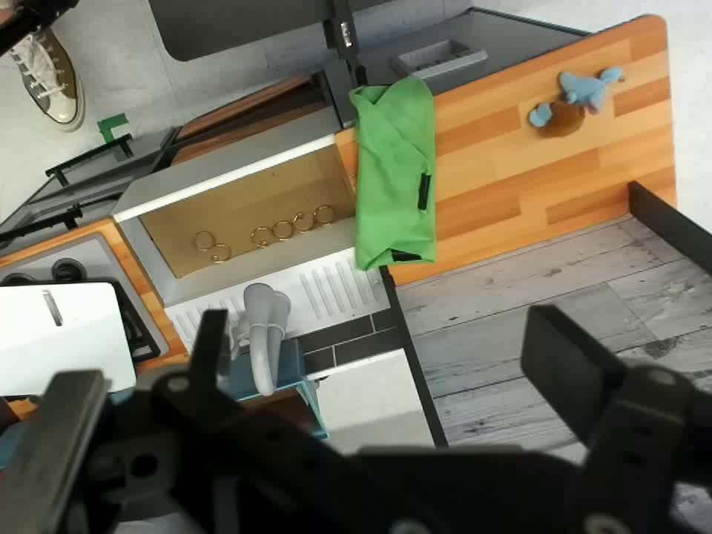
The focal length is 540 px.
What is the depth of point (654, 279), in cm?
60.1
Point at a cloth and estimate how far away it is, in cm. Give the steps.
Location: (395, 170)
Endpoints: (391, 84), (397, 263)
Size in the image = √((397 - 391)² + (263 - 84)²) = 179 px
True size ≈ 22.9 cm
Distance = focal length · true size / size in the image = 540 · 22.9 / 179 = 69.1 cm
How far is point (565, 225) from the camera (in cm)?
72.0
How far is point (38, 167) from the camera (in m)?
1.336
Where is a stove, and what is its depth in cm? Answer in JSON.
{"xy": [103, 256], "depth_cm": 77.8}
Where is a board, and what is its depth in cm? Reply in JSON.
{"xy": [16, 341], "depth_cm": 82.1}
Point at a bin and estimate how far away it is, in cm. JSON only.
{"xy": [294, 363], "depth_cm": 70.3}
